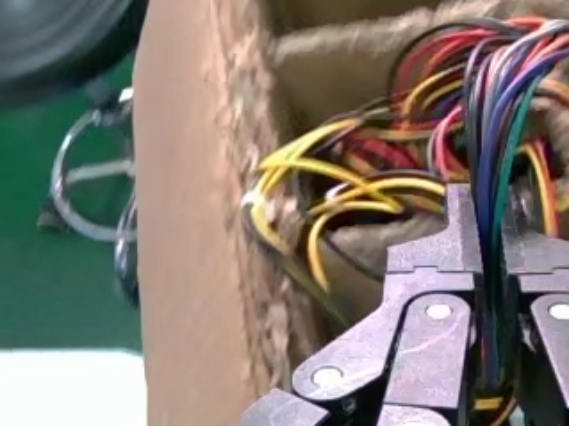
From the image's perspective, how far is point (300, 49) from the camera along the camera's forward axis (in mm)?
275

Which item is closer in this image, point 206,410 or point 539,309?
point 539,309

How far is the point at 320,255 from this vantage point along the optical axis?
0.747ft

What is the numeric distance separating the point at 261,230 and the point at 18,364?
37.21 inches

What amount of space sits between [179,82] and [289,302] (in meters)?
0.102

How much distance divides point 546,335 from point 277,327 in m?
0.109

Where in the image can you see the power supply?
[457,154]

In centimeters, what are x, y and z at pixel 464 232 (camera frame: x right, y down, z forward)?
(3.2, 0.3, 13.5)

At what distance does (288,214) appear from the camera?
0.226 m

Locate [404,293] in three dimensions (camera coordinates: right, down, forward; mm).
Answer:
(19, 12, 119)

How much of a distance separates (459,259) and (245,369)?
3.38 inches

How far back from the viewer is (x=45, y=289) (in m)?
1.441

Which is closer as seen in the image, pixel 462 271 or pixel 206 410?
pixel 462 271

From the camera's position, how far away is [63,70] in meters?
0.935

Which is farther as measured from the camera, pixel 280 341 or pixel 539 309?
pixel 280 341

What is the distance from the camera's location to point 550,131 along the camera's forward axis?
0.243m

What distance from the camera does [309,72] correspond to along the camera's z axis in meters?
0.280

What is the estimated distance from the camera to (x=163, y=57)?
308 mm
